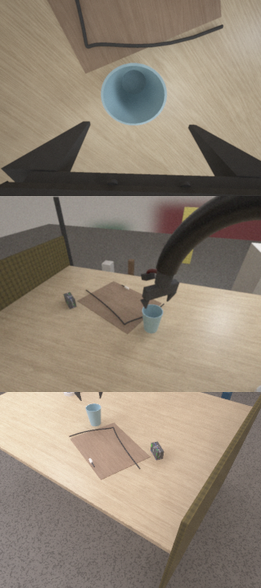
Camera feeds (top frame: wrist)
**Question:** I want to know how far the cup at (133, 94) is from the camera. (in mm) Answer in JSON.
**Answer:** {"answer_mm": 225}

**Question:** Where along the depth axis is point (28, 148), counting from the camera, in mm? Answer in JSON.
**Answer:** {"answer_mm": 303}

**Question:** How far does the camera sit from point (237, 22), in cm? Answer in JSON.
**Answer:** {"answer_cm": 17.6}

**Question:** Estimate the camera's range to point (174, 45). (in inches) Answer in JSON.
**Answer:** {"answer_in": 7.5}

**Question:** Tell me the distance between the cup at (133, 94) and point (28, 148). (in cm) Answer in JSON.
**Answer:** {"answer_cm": 36.7}

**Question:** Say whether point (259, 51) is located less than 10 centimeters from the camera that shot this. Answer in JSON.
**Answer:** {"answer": false}

